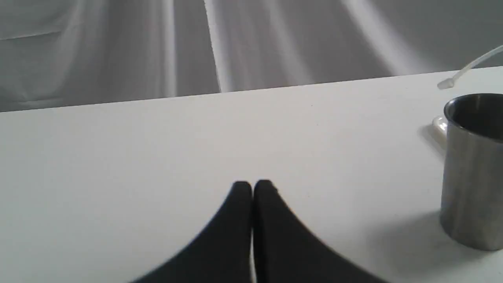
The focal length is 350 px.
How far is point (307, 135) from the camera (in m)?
0.525
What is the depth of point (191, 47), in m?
0.970
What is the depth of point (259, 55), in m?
0.986
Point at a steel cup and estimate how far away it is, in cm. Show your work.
Location: (470, 172)
Endpoints: (471, 94), (471, 247)
Size in the image = 247 - 94 = 153 px
Real size ≈ 13.9 cm
Depth = focal length * real size / size in the image = 350 * 13.9 / 153 = 31.8 cm
